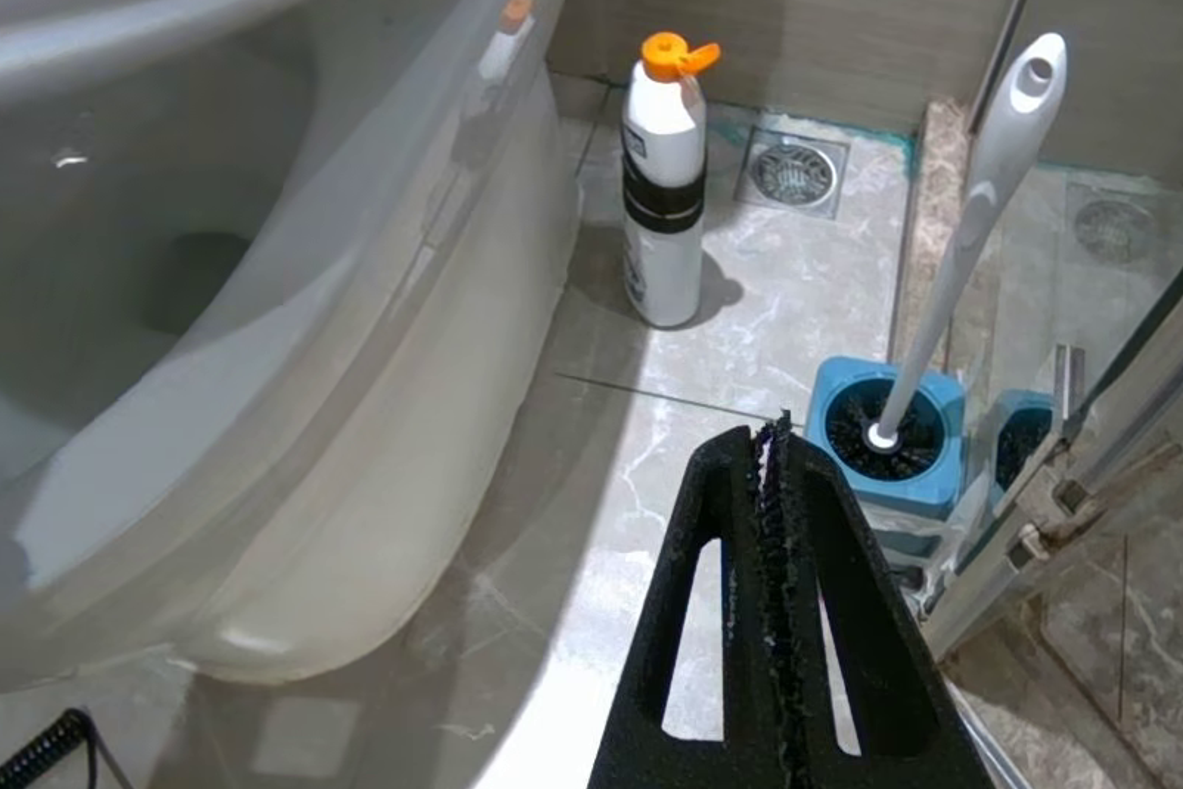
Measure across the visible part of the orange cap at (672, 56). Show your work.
Actual size ≈ 5.0 cm
Opposite edges: (642, 56), (719, 56)
Apparent size = 719 − 642 = 77 px
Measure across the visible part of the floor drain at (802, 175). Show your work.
Actual size ≈ 7.7 cm
Opposite edges: (750, 168), (834, 180)
Apparent size = √((834 − 750)² + (180 − 168)²) = 85 px
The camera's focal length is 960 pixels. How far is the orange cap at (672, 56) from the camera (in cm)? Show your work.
Distance = focal length × actual size ÷ apparent size = 960 × 5.0 ÷ 77 = 62.3 cm
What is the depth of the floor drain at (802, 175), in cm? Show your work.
Distance = focal length × actual size ÷ apparent size = 960 × 7.7 ÷ 85 = 87.0 cm
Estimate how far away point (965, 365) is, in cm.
61.5
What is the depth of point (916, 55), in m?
0.821
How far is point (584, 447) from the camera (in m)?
0.754
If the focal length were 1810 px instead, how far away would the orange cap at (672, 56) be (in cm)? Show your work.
Distance = focal length × actual size ÷ apparent size = 1810 × 5.0 ÷ 77 = 117.5 cm
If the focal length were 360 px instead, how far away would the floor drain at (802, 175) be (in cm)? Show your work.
Distance = focal length × actual size ÷ apparent size = 360 × 7.7 ÷ 85 = 32.6 cm
